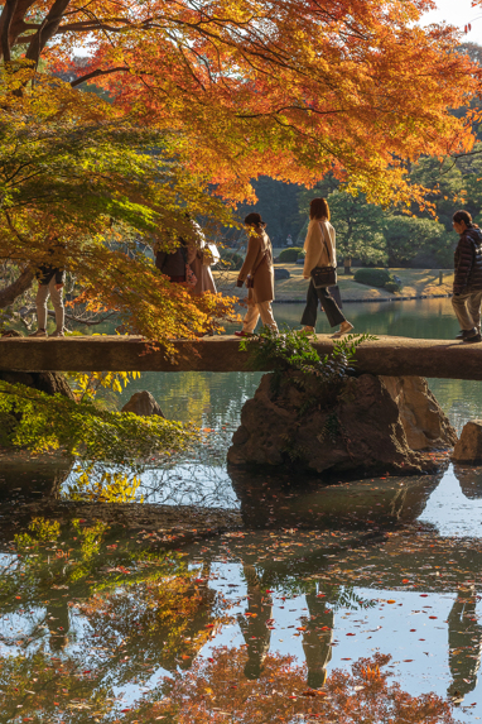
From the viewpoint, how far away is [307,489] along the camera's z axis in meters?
10.2

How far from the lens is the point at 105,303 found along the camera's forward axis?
8.40 metres

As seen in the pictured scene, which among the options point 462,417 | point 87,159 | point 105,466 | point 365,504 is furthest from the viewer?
point 462,417

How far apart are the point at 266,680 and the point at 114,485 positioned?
537 centimetres

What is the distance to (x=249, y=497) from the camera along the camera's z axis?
9.91 meters

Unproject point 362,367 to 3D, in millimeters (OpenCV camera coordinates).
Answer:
(1353, 61, 10698)

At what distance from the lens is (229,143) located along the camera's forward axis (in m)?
10.8

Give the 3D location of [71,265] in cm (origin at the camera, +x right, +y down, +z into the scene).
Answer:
(-145, -81, 807)

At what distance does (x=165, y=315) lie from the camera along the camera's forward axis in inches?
327

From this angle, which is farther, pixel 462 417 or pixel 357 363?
pixel 462 417

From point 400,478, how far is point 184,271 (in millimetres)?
3399

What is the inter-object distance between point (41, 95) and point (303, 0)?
2754mm

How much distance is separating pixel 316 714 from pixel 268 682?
0.47 meters

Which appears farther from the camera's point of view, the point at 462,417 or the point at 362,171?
the point at 462,417

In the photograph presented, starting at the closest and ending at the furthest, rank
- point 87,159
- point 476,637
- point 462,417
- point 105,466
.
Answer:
point 476,637 → point 87,159 → point 105,466 → point 462,417

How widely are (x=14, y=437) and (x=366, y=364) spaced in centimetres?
394

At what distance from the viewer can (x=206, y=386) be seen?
19.3m

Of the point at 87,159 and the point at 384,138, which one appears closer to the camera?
the point at 87,159

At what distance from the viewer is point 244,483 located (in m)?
10.5

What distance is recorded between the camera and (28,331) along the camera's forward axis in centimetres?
1520

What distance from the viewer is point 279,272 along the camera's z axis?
39513 millimetres

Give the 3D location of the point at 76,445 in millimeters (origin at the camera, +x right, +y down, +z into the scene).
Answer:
(-1679, 850, 9597)

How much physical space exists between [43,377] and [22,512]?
384 cm
